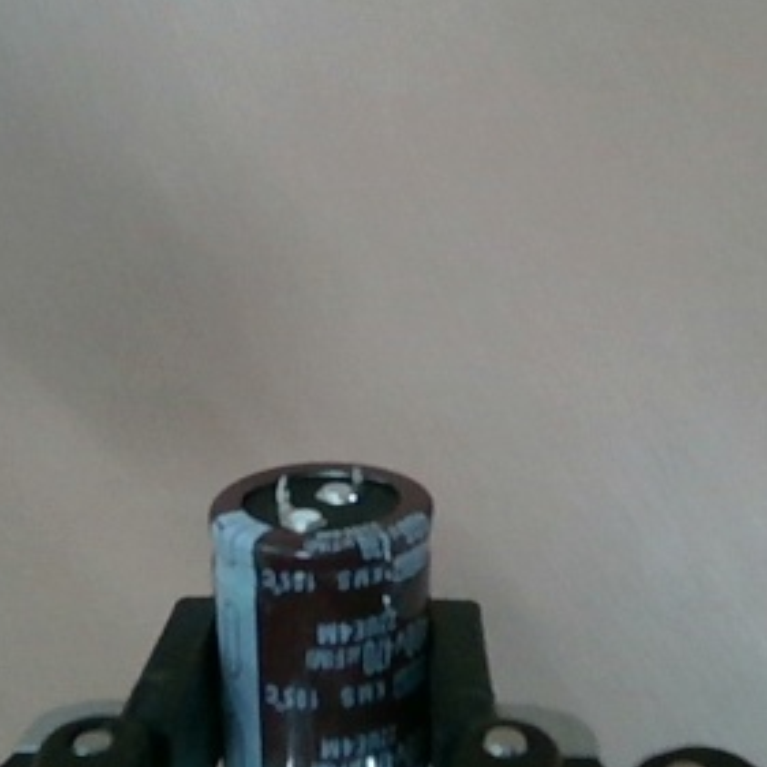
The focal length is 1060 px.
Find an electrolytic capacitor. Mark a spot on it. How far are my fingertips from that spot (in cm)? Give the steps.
Where the fingertips would meet: at (324, 698), depth ≈ 16.4 cm
Electrolytic capacitor: at (320, 642), depth ≈ 13.1 cm
Ahead = object depth - fingertip depth = 13.1 - 16.4 = -3.3 cm
Right of the fingertips ≈ 0.2 cm
Down from the fingertips ≈ -1.9 cm
Distance = √(ahead² + right² + down²) = √((-3.3)² + 0.2² + (-1.9)²) = 3.8 cm
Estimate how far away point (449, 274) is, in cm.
24.0
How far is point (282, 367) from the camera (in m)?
0.240
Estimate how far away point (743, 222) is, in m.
0.242
